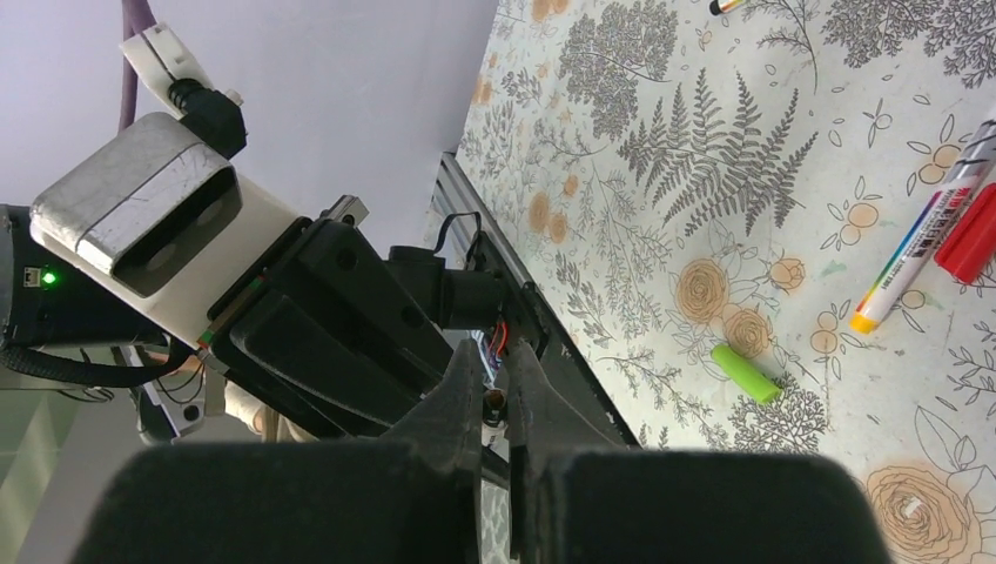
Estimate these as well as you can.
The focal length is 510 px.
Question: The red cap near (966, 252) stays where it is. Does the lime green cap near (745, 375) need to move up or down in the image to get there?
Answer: Up

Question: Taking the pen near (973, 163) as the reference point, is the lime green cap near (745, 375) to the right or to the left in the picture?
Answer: Left

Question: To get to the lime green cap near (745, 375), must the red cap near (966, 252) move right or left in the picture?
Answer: Left

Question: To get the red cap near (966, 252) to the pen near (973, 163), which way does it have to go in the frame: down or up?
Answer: Up

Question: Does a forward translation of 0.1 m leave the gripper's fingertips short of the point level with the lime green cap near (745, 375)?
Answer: No

